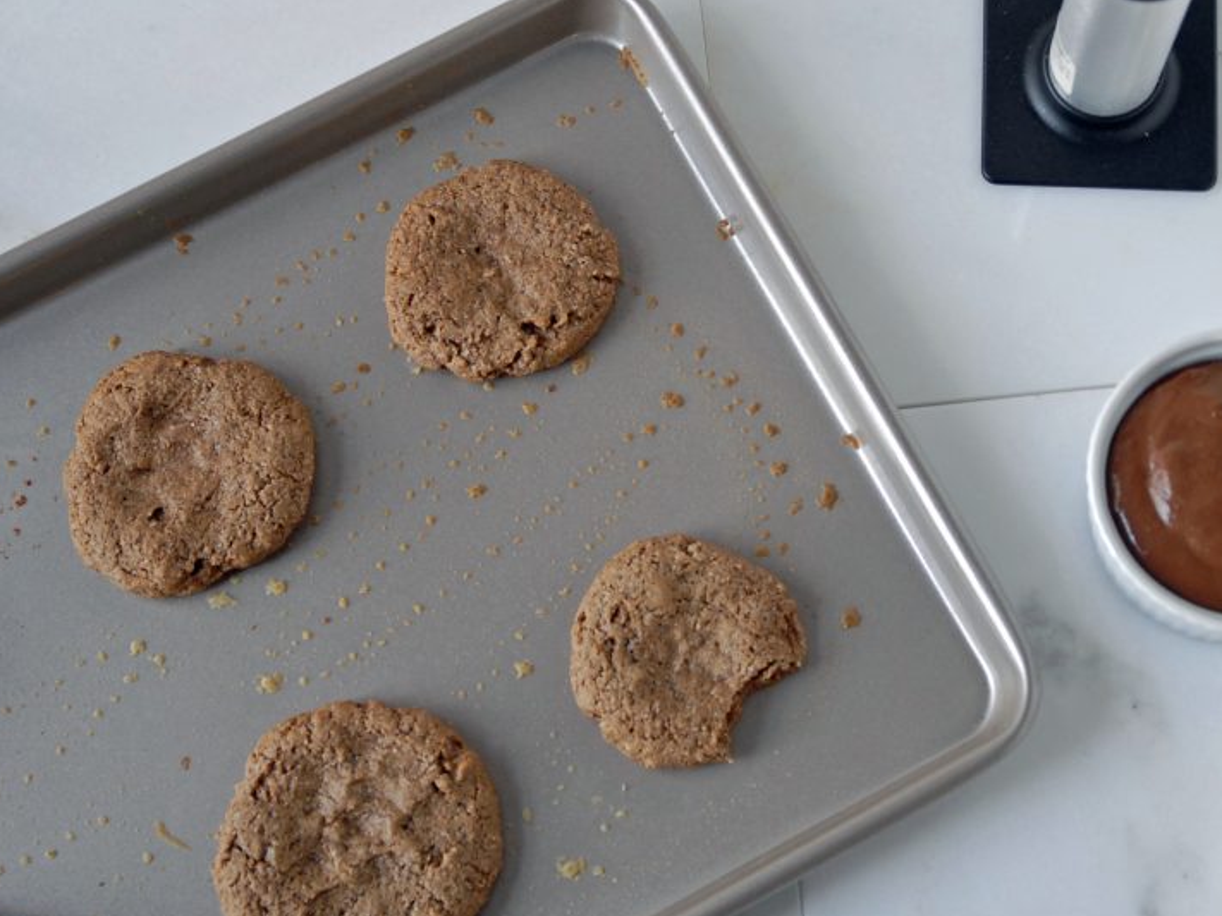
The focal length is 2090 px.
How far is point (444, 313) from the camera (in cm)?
61.8
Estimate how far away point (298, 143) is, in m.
0.631
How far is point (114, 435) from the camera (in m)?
0.613
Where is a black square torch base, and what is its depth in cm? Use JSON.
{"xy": [1085, 148], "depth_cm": 64.3}
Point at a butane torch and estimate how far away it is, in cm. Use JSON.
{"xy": [1099, 16], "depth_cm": 59.1}
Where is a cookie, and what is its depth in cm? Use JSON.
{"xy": [186, 471], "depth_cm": 61.4}
